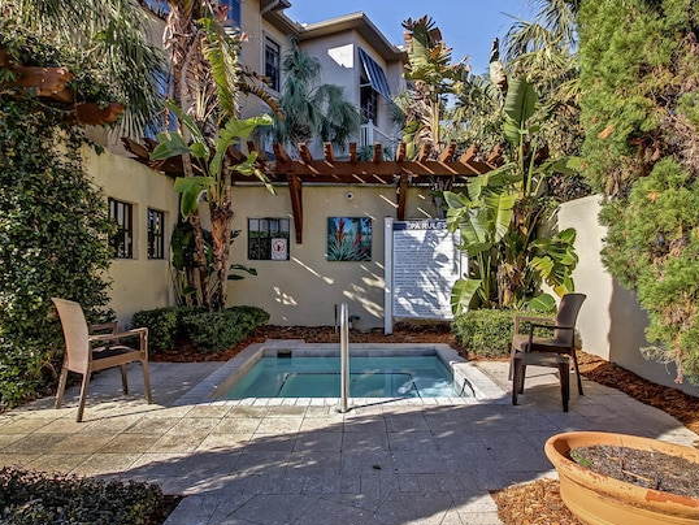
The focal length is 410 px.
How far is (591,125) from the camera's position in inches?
117

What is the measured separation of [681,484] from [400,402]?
2.77 metres

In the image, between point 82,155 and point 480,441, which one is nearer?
point 480,441

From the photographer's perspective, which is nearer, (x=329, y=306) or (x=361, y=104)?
(x=329, y=306)

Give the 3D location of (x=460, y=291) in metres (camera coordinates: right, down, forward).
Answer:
(1.99, 0.52, 7.26)

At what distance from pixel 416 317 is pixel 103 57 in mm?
7025

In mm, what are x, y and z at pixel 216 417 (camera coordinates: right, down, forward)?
(-1340, 1562, 4109)

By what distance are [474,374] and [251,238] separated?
631 centimetres

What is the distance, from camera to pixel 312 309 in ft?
32.0

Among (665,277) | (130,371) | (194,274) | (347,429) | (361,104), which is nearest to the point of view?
(665,277)

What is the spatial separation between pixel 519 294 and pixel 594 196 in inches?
80.1

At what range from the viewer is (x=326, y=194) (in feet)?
32.0

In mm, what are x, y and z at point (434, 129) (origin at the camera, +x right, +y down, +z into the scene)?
(1941, -3039, 9225)

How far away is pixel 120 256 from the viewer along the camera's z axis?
691 centimetres

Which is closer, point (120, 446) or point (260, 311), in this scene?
point (120, 446)

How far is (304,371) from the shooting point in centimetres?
706

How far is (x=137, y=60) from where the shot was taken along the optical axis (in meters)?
6.03

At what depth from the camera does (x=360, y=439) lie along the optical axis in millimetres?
3590

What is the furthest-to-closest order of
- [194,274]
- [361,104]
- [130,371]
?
[361,104] > [194,274] > [130,371]

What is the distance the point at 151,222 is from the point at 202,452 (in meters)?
5.99

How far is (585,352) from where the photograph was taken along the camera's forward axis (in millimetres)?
6867

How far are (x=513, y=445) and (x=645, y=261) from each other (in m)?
1.84

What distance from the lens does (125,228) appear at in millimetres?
7210
